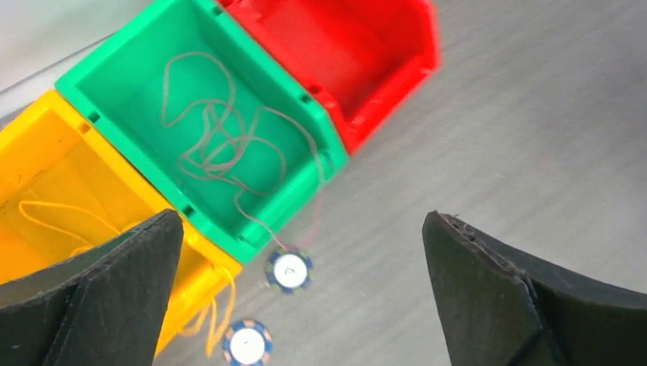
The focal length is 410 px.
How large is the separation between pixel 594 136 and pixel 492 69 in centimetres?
12.7

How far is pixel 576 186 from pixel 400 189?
0.181 meters

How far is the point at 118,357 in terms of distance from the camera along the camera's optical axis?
0.098m

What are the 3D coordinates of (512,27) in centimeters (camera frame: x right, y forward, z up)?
(19.0, 40.9, 15.7)

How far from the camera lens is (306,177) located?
12.60 inches

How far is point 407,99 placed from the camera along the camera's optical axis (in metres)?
0.387

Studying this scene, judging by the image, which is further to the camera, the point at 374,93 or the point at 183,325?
the point at 374,93

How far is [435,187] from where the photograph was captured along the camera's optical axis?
38.6 cm

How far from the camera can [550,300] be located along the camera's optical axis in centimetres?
7.4

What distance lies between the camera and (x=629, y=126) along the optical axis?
423 millimetres

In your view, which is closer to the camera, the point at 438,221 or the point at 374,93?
the point at 438,221

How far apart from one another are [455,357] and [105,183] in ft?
1.006

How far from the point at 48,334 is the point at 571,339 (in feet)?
0.289

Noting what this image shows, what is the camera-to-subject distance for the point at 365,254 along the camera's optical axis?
372mm

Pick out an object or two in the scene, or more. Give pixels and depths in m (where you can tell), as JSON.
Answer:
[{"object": "thin wire", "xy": [218, 140]}, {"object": "small round disc", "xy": [291, 270], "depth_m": 0.359}, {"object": "yellow wire", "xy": [63, 205]}]

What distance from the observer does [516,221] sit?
397 mm

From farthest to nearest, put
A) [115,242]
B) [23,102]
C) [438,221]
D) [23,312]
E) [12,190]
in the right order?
1. [23,102]
2. [12,190]
3. [438,221]
4. [115,242]
5. [23,312]

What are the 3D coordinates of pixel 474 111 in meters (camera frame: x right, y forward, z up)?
(0.145, 0.397, 0.069)
